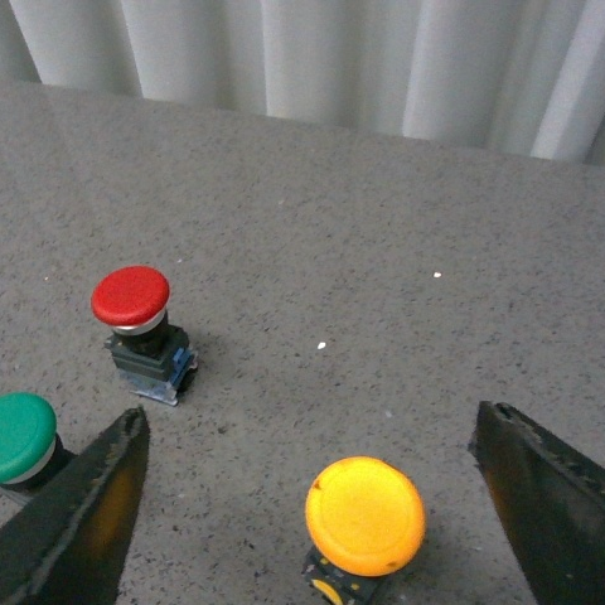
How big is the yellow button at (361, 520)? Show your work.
Actual size ≈ 3.9 cm
Edge pixels: (325, 557), (406, 476)
Size in the image = sqrt((406 - 325)^2 + (557 - 476)^2) = 115 px
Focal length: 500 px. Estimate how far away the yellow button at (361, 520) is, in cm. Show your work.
Depth = focal length * actual size / size in the image = 500 * 3.9 / 115 = 17.0 cm
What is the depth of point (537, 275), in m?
0.337
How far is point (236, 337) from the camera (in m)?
0.321
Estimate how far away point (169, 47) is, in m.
0.533
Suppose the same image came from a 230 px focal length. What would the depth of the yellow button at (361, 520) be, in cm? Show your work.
Depth = focal length * actual size / size in the image = 230 * 3.9 / 115 = 7.8 cm
